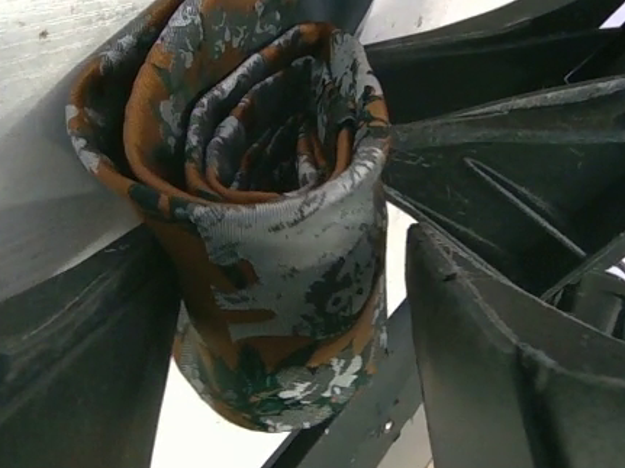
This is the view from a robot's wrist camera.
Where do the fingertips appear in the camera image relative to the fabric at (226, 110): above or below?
Below.
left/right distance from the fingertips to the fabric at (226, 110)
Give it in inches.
Left 0.6 inches.
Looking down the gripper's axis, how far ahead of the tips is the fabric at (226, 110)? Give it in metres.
Around 0.025 metres.
